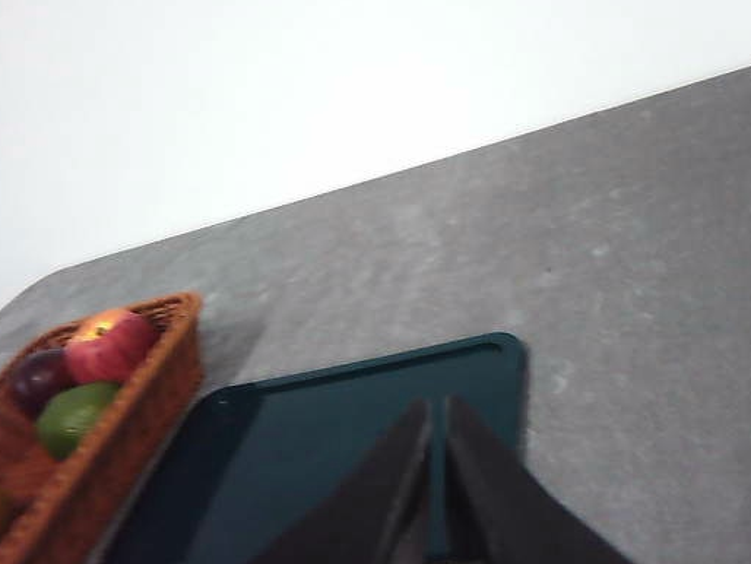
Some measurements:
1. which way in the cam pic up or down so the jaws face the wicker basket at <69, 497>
down
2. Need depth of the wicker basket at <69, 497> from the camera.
40.3cm
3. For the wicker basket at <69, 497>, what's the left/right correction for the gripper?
left: 22.2cm
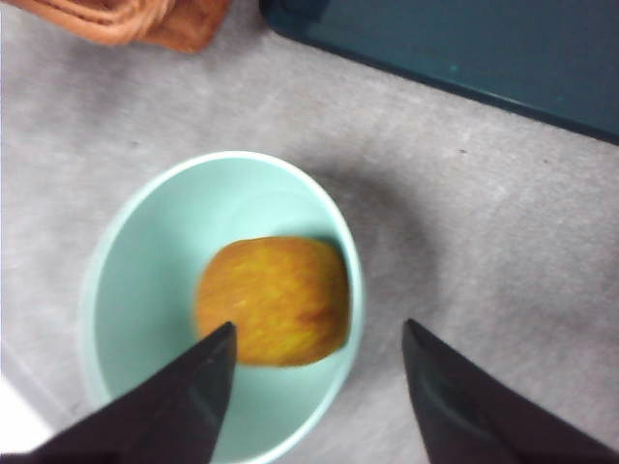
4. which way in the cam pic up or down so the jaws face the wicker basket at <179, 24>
up
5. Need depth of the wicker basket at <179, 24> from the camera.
23.6cm
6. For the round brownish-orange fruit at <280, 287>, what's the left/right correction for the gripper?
left: 1.5cm
